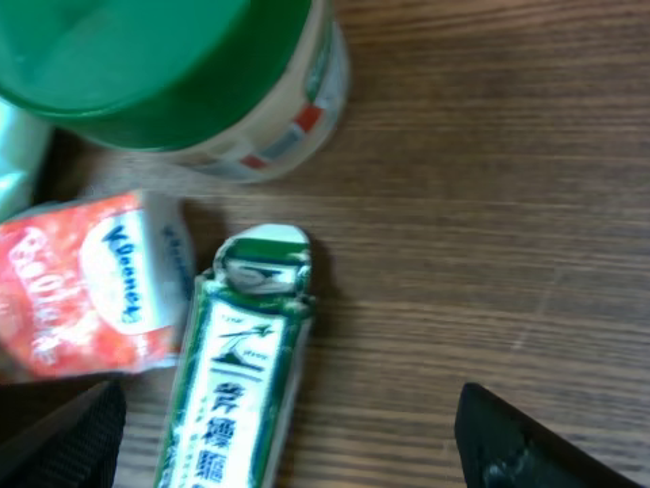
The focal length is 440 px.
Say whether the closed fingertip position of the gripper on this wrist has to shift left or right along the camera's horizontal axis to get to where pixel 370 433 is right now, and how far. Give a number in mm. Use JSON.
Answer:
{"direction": "right", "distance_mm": 22}

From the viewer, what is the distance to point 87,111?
6.8 cm

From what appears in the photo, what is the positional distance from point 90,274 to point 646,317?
164 millimetres

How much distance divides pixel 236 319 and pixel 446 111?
0.297 feet

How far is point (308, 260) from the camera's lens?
0.137m

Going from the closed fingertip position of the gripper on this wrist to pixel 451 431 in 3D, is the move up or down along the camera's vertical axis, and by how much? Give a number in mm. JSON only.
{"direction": "down", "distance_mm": 24}

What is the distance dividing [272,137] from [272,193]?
0.153 ft

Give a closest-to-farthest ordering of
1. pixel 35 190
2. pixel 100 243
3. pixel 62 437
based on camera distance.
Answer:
pixel 62 437 → pixel 100 243 → pixel 35 190

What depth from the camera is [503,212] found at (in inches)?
5.43

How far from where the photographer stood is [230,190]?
15.2 cm

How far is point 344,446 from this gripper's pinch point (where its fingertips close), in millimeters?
62

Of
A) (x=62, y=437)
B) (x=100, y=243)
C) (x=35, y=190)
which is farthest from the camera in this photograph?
(x=35, y=190)

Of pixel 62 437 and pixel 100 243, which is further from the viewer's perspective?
pixel 100 243

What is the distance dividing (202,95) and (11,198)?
11.8cm

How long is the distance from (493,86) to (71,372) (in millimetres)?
160

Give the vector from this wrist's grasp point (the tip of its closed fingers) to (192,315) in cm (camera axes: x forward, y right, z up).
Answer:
(3.5, -3.2, 1.3)

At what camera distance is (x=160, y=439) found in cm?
15.7

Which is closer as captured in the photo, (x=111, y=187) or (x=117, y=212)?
(x=117, y=212)

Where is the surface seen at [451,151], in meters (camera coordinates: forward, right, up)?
(0.140, 0.039, 0.029)

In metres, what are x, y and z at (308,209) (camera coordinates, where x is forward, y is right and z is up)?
(0.148, -0.006, 0.012)

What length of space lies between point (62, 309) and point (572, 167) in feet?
0.528

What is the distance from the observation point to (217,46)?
0.215ft

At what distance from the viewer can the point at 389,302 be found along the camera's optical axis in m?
0.143

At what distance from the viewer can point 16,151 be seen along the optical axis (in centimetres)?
14.1

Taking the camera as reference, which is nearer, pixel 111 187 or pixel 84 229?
pixel 84 229

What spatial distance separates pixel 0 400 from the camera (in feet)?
0.551

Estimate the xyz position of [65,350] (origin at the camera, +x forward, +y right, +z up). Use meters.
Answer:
(0.132, -0.082, -0.034)
